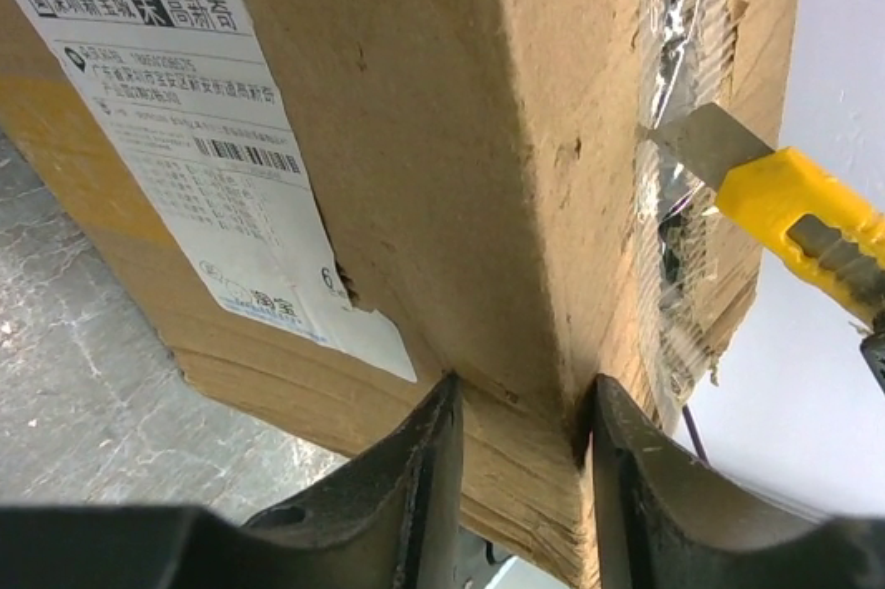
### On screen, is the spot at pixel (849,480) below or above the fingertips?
below

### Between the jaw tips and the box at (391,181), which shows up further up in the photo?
the box at (391,181)

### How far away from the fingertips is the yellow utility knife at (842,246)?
around 7.6 cm

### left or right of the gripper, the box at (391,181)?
left

